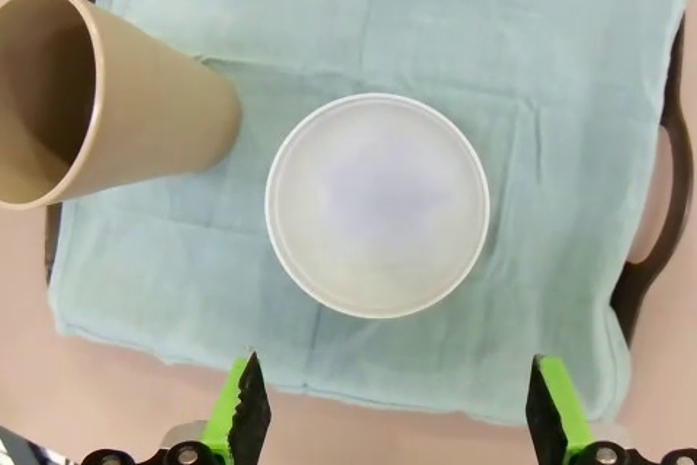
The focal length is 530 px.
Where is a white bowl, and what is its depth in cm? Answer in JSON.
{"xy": [378, 199], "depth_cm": 30.9}
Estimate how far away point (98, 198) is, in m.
0.326
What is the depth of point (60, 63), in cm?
21.4
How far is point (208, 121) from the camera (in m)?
0.262
